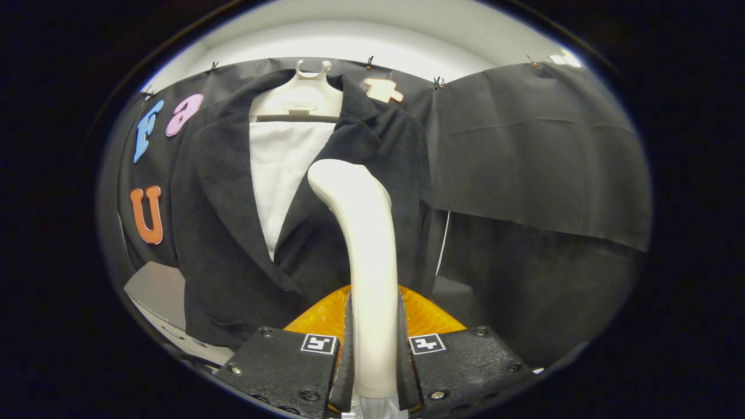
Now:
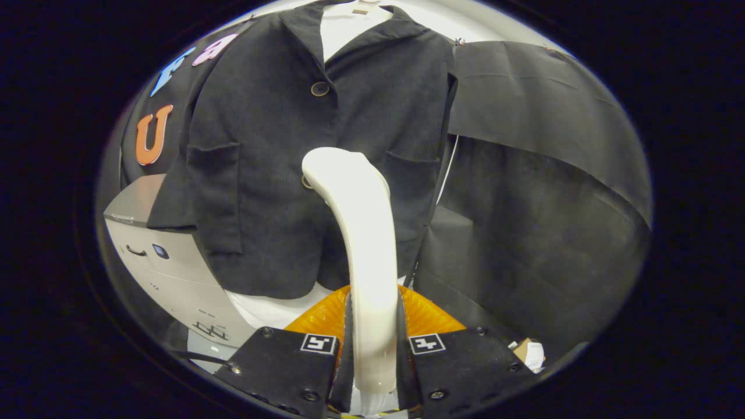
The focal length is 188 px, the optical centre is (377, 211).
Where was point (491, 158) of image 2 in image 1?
[484, 228]
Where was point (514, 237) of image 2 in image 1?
[512, 302]
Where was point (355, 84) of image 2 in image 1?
[313, 266]
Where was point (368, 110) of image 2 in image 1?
hidden
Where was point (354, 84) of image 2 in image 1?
[311, 266]
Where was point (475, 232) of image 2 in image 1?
[475, 297]
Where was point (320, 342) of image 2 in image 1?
on the gripper
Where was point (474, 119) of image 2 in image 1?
[462, 190]
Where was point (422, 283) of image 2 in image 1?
hidden
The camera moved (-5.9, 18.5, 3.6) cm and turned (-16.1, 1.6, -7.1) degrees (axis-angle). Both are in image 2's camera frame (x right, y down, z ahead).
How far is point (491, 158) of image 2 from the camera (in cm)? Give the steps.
Match in image 1: (484, 228)
Lens distortion: too large to triangulate
Depth by eye ≈ 62.2 cm
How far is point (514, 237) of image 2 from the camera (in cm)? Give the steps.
Match in image 1: (512, 302)
Lens distortion: too large to triangulate
Depth by eye ≈ 54.3 cm
